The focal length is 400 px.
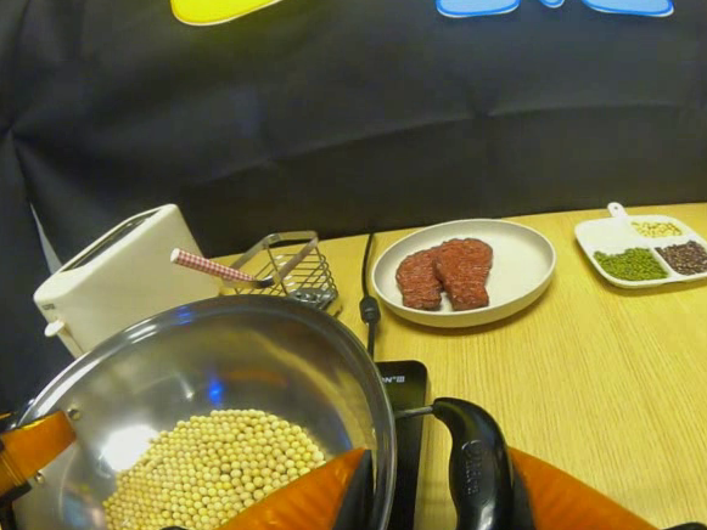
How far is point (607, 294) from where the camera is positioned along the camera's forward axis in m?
0.343

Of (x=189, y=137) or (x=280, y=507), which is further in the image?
(x=189, y=137)

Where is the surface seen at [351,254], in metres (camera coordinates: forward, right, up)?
(0.584, -0.004, 0.018)

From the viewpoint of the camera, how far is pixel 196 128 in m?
0.583

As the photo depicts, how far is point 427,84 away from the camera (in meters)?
0.485

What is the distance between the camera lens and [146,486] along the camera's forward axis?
0.182m

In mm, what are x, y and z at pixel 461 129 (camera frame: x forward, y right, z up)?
(508, 145, 221)

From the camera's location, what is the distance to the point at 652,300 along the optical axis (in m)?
0.310

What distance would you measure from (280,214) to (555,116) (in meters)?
0.463

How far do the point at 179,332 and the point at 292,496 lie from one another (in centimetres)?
19.0

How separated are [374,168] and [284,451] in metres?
0.477

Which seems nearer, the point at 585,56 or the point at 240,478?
the point at 240,478

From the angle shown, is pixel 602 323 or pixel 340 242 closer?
pixel 602 323

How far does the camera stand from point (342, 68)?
0.496m

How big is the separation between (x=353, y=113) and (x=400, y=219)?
202mm

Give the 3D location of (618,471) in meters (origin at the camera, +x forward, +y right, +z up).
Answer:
(0.180, 0.171, -0.156)

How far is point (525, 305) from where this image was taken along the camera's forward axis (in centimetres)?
35.0

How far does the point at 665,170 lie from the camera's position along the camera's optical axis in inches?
17.14

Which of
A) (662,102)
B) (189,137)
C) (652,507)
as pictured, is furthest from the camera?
(189,137)

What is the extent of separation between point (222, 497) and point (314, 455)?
0.063 meters

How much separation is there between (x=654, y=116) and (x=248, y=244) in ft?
2.326

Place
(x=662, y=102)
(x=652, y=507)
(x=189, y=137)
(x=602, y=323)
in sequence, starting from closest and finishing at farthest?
1. (x=652, y=507)
2. (x=602, y=323)
3. (x=662, y=102)
4. (x=189, y=137)

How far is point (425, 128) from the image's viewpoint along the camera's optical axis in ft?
1.712
